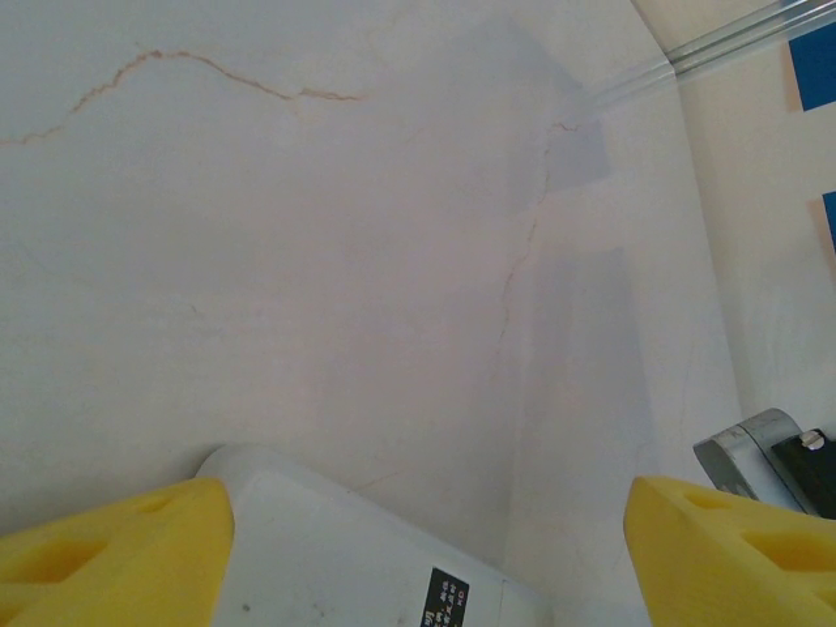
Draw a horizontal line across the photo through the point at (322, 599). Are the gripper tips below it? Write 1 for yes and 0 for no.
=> 0
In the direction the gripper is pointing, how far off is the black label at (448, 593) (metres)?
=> about 0.021 metres
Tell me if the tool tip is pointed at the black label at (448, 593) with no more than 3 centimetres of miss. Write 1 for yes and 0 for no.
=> 0
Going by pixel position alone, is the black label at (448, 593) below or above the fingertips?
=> below
